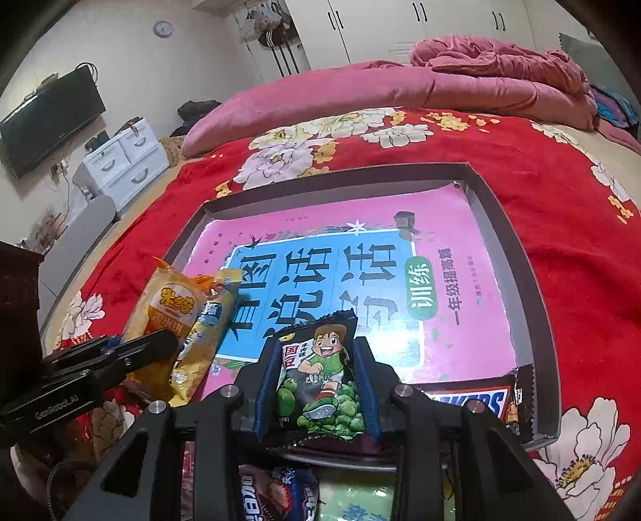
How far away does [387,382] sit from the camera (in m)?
0.085

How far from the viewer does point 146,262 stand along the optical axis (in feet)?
0.919

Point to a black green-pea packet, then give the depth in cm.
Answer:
(321, 377), 10.0 cm

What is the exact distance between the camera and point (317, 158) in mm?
303

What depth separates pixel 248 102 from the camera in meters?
0.530

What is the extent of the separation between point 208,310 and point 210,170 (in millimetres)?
399

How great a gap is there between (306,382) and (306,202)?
7.63 inches

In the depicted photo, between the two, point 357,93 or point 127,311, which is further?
point 357,93

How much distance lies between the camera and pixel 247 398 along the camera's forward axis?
77 millimetres

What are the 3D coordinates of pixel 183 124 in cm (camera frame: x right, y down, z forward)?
(-124.0, -144.0, 167.6)

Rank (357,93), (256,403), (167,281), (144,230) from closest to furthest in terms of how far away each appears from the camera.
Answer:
(256,403)
(167,281)
(144,230)
(357,93)

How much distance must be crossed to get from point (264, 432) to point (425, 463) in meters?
0.051

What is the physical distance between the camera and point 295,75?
0.531 m

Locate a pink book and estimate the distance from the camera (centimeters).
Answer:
(461, 224), 17.1 centimeters

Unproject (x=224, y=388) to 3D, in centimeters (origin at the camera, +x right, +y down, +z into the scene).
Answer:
(-3.4, 3.9, 7.9)

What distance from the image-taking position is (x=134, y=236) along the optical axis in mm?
365

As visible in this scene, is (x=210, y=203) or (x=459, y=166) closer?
(x=459, y=166)

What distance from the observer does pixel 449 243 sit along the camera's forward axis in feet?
0.544

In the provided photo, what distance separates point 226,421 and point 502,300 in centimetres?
16.2

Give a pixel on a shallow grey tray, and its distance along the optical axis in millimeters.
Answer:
[521,256], 114 millimeters
